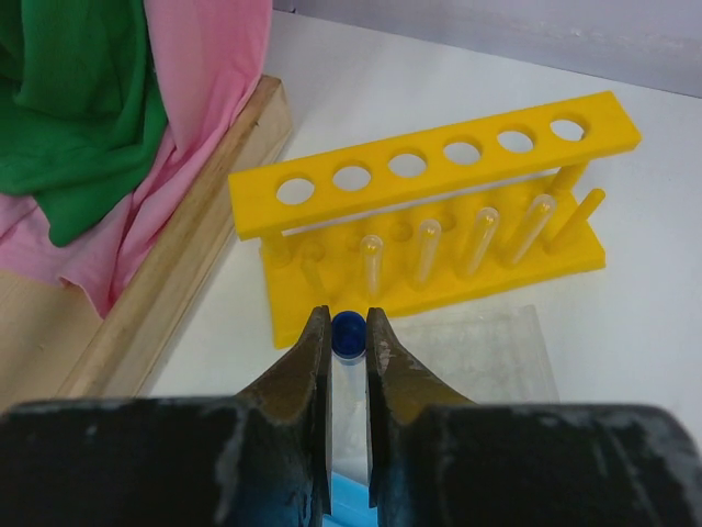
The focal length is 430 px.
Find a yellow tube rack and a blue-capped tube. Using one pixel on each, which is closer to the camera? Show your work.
Yellow tube rack: pixel (378, 198), depth ~ 22.6 cm
Blue-capped tube: pixel (349, 333), depth ~ 13.7 cm
Comparison: 13.7 < 22.6
Closer to the camera: blue-capped tube
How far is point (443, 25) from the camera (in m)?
0.412
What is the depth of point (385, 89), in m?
0.384
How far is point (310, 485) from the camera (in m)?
0.062
